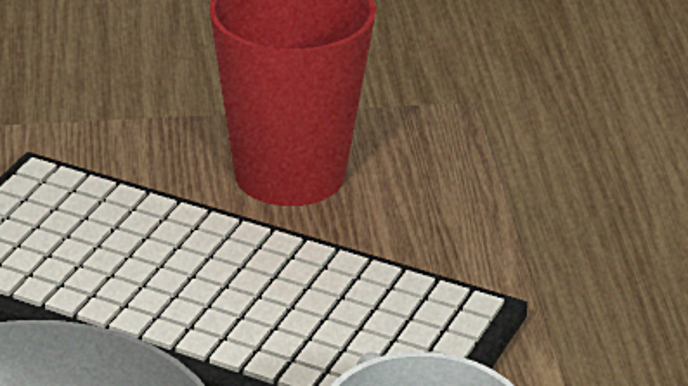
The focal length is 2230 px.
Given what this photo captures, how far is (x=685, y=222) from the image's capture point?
92.37 inches

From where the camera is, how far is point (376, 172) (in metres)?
1.262

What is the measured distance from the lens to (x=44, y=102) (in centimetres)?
250.3

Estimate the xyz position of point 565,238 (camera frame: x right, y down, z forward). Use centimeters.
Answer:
(22.8, 4.7, 231.8)

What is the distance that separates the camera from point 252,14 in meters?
1.234

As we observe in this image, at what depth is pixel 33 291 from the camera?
44.68 inches

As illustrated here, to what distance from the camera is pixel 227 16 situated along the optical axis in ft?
3.998

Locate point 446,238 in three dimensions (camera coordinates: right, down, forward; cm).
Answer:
(5.5, 2.4, 121.2)

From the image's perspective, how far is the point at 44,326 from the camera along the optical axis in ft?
3.476

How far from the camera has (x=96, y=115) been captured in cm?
248.6

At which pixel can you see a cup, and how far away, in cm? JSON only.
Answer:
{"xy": [292, 89], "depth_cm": 117.6}
